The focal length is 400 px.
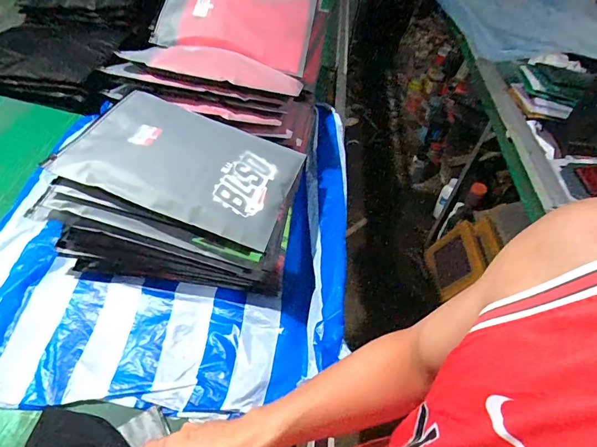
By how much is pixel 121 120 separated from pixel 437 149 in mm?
2110

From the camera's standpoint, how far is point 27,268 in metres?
0.67

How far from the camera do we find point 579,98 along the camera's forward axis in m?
1.17

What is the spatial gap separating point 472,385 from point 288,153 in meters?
0.54

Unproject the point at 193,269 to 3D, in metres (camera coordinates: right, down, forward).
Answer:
(-0.170, 0.074, 0.643)

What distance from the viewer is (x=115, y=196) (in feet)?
1.92

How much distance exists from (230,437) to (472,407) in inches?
10.53

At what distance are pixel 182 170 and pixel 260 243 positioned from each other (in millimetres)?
171

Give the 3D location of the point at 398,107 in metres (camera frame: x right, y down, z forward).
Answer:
(0.641, -0.747, 2.563)

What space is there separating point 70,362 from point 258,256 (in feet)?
1.02

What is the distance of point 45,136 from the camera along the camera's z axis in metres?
0.90

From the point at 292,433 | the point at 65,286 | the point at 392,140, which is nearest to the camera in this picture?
the point at 292,433

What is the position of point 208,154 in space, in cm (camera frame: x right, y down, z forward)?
(-14.9, -11.4, 66.3)

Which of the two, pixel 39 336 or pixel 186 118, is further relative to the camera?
pixel 186 118

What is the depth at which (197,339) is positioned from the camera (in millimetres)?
627

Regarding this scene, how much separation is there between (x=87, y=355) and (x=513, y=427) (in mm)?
569

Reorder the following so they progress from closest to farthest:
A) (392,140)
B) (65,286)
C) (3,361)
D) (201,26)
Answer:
(3,361)
(65,286)
(201,26)
(392,140)

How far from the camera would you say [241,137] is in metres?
0.73

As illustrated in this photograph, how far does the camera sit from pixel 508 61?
1.48 m

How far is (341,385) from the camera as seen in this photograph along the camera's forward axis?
42.9 centimetres

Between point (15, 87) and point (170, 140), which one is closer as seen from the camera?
point (170, 140)

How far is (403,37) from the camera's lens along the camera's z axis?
238.1 centimetres

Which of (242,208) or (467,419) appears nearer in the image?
(467,419)
